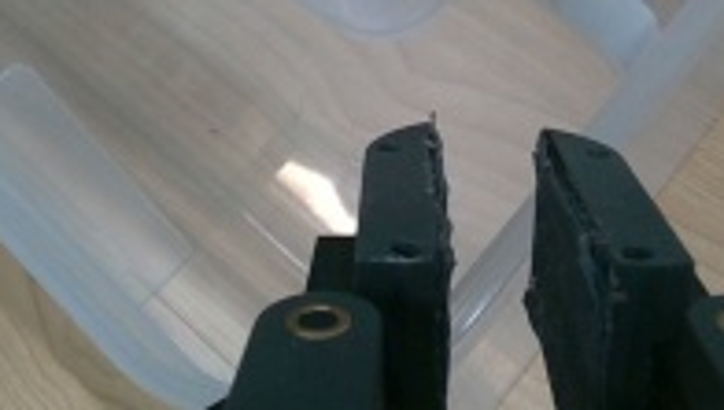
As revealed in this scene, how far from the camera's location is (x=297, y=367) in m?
0.068

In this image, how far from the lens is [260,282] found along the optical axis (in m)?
0.228

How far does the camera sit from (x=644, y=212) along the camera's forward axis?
0.273ft

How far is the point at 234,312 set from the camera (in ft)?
0.740

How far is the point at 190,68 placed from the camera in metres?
0.267

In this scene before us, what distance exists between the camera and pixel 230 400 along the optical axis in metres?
0.065

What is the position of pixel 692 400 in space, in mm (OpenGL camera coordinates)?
(29, -17, -68)

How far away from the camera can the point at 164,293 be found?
0.761ft

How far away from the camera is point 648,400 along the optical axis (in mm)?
78

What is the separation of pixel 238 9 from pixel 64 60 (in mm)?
62

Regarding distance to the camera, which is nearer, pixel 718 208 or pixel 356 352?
pixel 356 352

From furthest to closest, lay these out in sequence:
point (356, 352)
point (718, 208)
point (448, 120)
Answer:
point (448, 120) → point (718, 208) → point (356, 352)

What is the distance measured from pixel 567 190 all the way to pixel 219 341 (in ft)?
0.490

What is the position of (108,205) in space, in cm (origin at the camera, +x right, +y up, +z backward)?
(-7.6, 0.0, -24.9)

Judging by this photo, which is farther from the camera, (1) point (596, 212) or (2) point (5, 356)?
(2) point (5, 356)

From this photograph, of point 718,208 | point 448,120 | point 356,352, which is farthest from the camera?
point 448,120

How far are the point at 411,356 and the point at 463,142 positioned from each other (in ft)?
0.525

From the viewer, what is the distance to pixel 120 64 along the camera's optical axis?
27.4 cm

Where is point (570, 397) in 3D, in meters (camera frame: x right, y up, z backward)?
(0.023, -0.021, -0.088)

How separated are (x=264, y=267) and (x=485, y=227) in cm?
6.3

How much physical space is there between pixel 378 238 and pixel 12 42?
247 millimetres
